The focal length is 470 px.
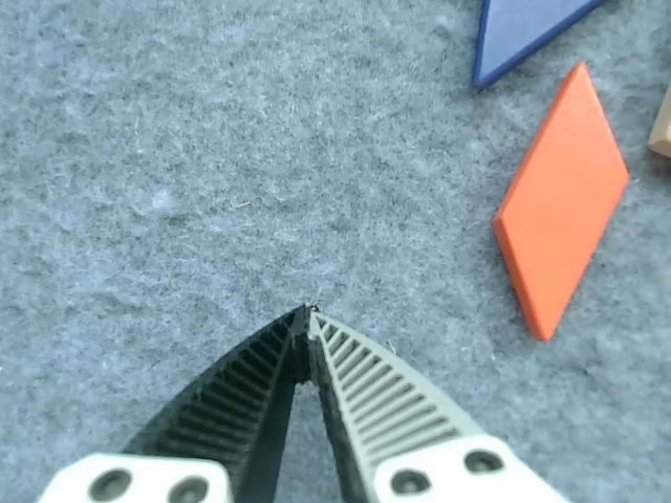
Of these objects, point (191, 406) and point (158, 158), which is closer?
point (191, 406)

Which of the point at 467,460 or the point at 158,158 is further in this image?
the point at 158,158

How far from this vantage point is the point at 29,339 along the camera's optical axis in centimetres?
13.8

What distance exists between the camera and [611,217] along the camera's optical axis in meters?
0.13

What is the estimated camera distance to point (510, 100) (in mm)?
136

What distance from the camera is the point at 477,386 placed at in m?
0.13

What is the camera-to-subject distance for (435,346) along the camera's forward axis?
5.17 inches

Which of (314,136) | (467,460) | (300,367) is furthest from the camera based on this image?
(314,136)

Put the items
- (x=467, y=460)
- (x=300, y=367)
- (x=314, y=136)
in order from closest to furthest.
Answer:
(x=467, y=460) → (x=300, y=367) → (x=314, y=136)

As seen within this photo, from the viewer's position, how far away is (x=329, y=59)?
14.0cm

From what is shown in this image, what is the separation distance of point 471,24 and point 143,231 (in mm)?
113

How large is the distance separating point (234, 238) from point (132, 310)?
3.6 cm

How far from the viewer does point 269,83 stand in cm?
14.0

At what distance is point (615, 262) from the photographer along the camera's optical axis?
13.0 centimetres

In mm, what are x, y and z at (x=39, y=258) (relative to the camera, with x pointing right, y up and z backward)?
(-87, -2, -140)

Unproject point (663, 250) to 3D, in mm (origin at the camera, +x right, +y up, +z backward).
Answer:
(90, 1, -130)

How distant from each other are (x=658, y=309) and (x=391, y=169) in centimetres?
8.2

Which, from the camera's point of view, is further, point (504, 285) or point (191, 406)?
point (504, 285)

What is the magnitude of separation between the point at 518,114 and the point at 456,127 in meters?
0.02

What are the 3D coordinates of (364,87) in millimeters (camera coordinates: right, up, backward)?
(9, 48, -139)

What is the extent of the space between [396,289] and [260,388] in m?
0.05

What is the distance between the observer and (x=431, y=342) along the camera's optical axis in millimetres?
132

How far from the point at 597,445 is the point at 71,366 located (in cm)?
14.7
